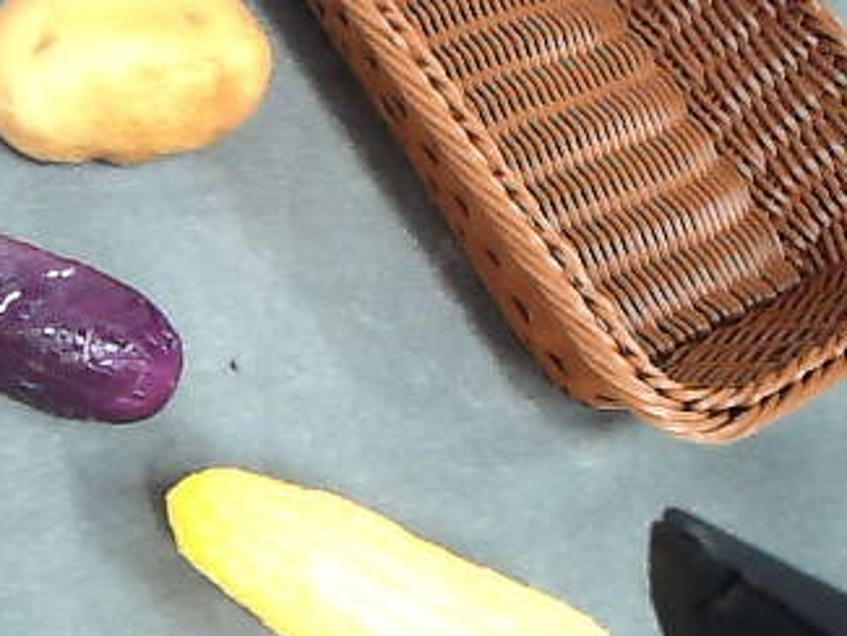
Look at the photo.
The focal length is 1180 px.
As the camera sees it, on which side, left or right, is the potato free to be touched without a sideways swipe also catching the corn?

left

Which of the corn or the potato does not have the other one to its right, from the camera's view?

the corn

